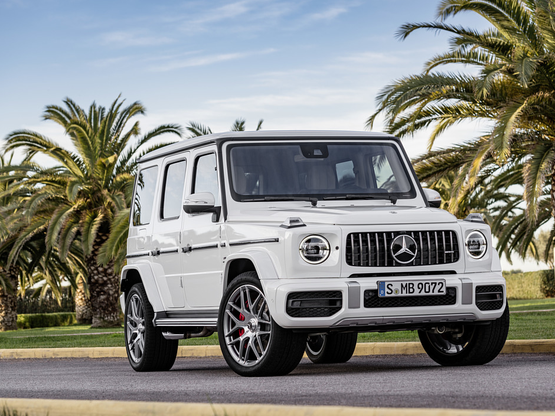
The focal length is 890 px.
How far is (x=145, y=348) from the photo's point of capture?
9.88m

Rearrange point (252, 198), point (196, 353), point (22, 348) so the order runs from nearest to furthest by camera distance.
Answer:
1. point (252, 198)
2. point (196, 353)
3. point (22, 348)

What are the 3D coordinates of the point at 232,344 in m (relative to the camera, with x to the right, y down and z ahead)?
(-0.41, 1.26, 8.26)

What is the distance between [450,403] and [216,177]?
4.26m

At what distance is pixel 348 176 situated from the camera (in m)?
9.15

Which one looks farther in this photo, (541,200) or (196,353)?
(541,200)

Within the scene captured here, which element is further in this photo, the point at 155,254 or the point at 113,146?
the point at 113,146

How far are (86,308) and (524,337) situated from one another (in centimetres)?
3372

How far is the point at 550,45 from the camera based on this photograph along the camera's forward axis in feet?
67.6

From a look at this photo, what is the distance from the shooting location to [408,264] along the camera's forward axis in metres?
7.84

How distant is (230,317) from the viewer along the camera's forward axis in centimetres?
827

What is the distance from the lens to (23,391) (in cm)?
795

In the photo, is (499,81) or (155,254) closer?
(155,254)

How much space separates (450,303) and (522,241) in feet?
92.5

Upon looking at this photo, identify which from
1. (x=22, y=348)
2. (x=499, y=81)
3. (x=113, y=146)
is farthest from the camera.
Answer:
(x=113, y=146)

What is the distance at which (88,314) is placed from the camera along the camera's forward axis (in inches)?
1740

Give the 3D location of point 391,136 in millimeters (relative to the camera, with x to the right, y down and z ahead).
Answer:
(1234, -775, 9677)

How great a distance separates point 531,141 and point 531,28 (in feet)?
9.42

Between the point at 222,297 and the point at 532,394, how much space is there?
131 inches

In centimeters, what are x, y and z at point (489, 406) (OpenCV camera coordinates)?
(126, 118, 528)

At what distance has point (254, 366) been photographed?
7.94 m

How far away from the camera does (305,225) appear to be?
7756mm

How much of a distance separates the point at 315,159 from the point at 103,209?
68.7ft
